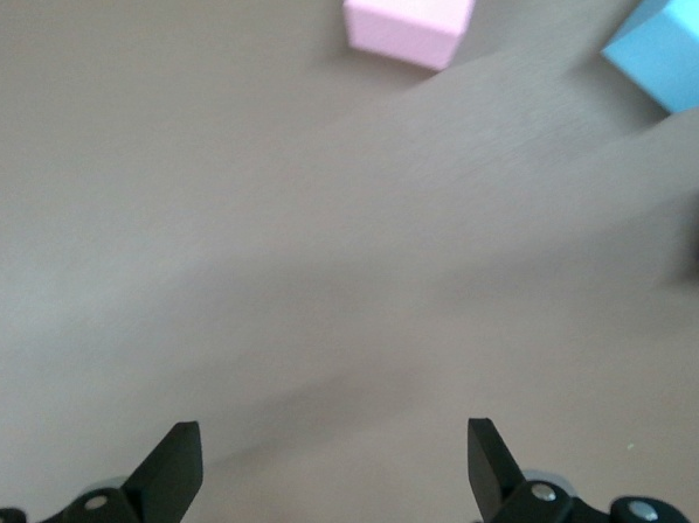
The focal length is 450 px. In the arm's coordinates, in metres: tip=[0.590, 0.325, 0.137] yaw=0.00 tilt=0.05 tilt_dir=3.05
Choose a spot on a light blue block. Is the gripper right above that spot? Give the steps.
Light blue block: at (675, 46)
Going straight down, the gripper lands at: (358, 329)
Gap right in the picture ~ 0.167 m
Gap up in the picture ~ 0.161 m
Picture right, in the arm's axes = (cos(yaw), sin(yaw)) = (cos(0.00), sin(0.00)) = (1.000, 0.000)
Picture up, in the arm's axes = (-sin(yaw), cos(yaw)) = (0.000, 1.000)
Move = gap right * picture right + gap up * picture up = 0.167 * (1.000, 0.000) + 0.161 * (0.000, 1.000) = (0.167, 0.161) m
Target = tip + move = (0.590, 0.325) + (0.167, 0.161) = (0.757, 0.486) m
Length of the move = sqrt(0.167**2 + 0.161**2) = 0.232 m
Lined up (within 0.02 m)? 0.232 >= 0.02, so no
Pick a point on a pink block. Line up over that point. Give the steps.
Pink block: at (410, 21)
Going straight down, the gripper lands at: (358, 329)
Gap right in the picture ~ 0.032 m
Gap up in the picture ~ 0.174 m
Picture right, in the arm's axes = (cos(yaw), sin(yaw)) = (cos(0.00), sin(0.00)) = (1.000, 0.000)
Picture up, in the arm's axes = (-sin(yaw), cos(yaw)) = (0.000, 1.000)
Move = gap right * picture right + gap up * picture up = 0.032 * (1.000, 0.000) + 0.174 * (0.000, 1.000) = (0.032, 0.174) m
Target = tip + move = (0.590, 0.325) + (0.032, 0.174) = (0.622, 0.499) m
Length of the move = sqrt(0.032**2 + 0.174**2) = 0.177 m
Lined up before moving (within 0.02 m)? 0.177 >= 0.02, so no
